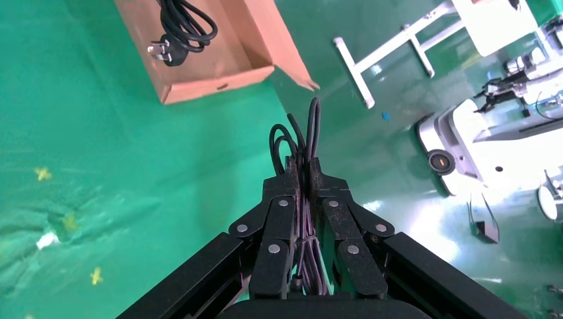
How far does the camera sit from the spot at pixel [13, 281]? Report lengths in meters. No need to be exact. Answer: 0.3
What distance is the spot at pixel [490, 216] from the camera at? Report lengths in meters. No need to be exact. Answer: 2.3
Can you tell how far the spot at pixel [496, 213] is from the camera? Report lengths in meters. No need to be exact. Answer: 2.3
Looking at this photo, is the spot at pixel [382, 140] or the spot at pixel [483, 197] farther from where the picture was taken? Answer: spot at pixel [483, 197]
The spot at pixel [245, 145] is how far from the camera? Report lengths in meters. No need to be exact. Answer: 0.5
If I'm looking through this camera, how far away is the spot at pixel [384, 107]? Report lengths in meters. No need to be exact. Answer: 1.9
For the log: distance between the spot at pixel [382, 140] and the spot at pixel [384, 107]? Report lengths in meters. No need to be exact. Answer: 0.3
